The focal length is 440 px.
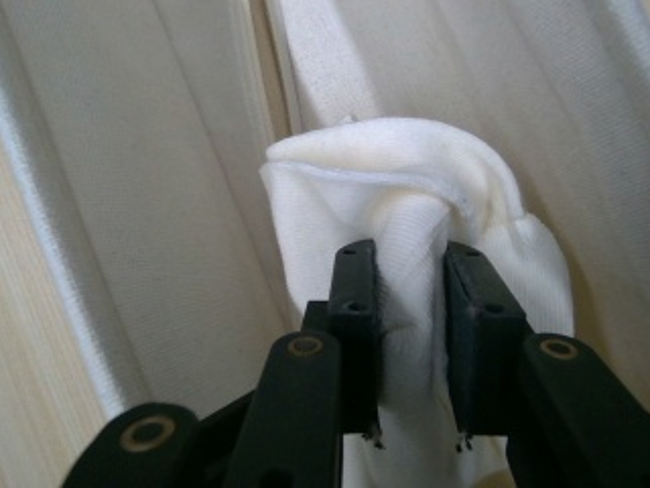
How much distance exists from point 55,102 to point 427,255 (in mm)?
80

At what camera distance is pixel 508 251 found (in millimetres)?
108

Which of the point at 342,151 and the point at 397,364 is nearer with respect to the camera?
the point at 397,364

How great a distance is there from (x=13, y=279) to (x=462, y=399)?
195 mm

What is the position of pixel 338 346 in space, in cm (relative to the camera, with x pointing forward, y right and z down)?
(6.9, 0.2, 1.6)

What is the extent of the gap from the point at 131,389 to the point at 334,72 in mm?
132

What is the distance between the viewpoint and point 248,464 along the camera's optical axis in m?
0.049

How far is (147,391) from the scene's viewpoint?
7.3cm

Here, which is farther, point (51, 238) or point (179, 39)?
point (179, 39)

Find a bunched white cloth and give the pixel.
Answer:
(411, 192)

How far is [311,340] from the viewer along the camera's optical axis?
0.234 feet

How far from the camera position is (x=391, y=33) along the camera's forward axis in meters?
0.161

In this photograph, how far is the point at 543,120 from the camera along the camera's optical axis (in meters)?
0.101

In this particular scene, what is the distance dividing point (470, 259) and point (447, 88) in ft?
0.300

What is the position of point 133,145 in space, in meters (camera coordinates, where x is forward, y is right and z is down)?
(0.112, -0.047, -0.024)

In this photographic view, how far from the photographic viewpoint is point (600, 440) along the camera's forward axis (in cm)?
4.8

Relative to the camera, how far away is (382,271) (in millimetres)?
94

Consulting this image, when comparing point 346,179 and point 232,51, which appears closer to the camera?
point 346,179
